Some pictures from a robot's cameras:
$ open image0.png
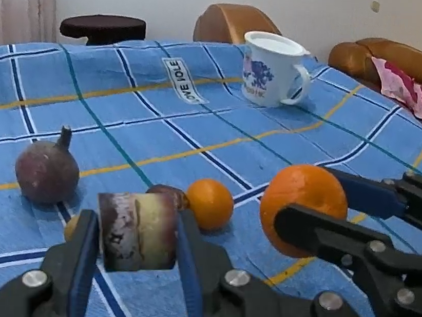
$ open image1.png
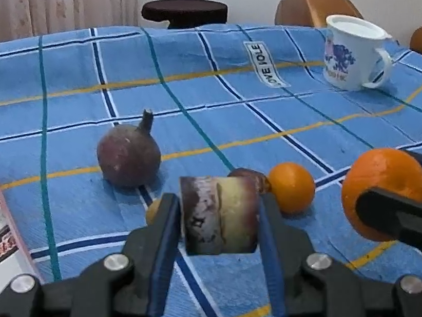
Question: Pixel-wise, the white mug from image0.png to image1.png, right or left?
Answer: right

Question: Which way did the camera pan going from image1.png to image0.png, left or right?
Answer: right

